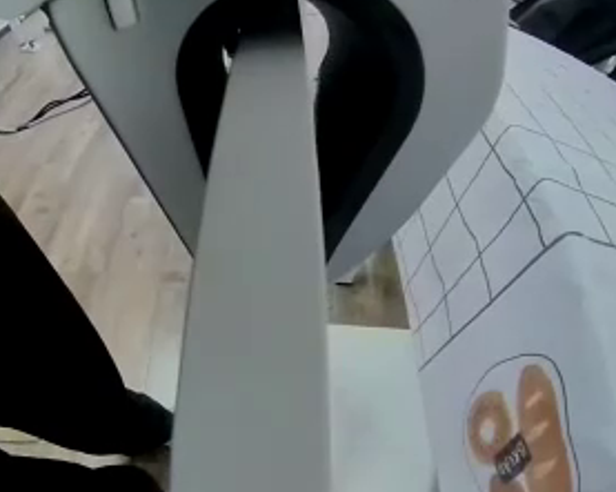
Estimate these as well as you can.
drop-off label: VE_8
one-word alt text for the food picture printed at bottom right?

Bread

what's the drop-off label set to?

The drop-off label is VE_8.

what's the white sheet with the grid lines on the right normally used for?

Covering a table

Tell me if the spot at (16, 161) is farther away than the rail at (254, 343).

yes

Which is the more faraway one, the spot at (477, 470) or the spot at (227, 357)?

It would be the spot at (477, 470).

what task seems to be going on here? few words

Unclear, no handling visible

